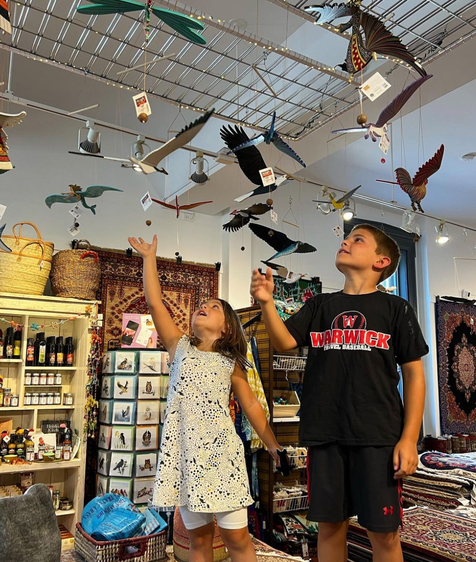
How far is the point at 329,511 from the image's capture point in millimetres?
1662

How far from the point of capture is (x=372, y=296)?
6.18 feet

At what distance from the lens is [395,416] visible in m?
1.72

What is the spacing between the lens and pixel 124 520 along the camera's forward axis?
10.4 ft

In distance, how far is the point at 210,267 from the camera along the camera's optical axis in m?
5.44

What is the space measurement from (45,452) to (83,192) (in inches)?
76.6

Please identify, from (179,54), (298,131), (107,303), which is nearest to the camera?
(179,54)

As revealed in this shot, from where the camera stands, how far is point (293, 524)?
4.08m

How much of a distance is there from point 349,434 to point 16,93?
13.2ft

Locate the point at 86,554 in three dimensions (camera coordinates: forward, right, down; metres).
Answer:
(3.12, -0.87, 1.58)

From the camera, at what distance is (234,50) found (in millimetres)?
3606

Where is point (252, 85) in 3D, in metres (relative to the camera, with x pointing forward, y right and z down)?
(3.54, 0.10, -1.30)

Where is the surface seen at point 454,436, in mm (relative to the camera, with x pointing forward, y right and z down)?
(6576, 2658, 1910)

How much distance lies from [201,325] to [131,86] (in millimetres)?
1587

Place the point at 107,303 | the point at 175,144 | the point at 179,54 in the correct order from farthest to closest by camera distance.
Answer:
1. the point at 107,303
2. the point at 179,54
3. the point at 175,144

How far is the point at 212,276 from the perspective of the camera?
543 centimetres

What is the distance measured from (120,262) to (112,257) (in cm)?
8

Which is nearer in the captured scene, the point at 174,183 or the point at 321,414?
the point at 321,414

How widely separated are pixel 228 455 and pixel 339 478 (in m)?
0.68

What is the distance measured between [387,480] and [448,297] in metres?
5.99

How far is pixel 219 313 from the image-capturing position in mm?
2464

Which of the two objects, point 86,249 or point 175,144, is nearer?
point 175,144
